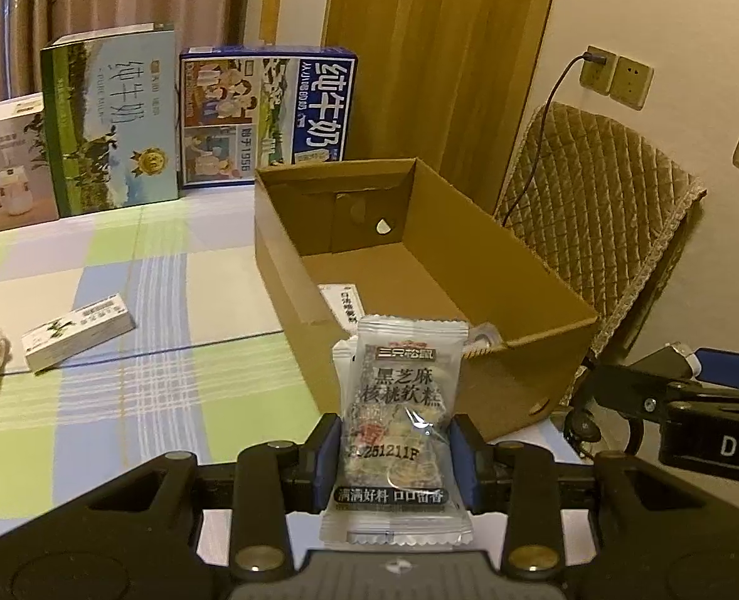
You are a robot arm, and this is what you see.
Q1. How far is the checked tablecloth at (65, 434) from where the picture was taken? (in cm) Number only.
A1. 34.7

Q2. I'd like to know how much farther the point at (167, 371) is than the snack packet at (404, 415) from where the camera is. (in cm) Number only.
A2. 28.2

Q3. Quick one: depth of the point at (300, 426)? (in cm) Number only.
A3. 40.1

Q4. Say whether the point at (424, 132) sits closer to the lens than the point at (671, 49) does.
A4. no

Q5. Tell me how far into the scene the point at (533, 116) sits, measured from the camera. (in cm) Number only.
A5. 90.9

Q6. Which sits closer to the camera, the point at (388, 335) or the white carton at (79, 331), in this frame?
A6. point at (388, 335)

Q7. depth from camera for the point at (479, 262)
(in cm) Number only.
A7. 50.5

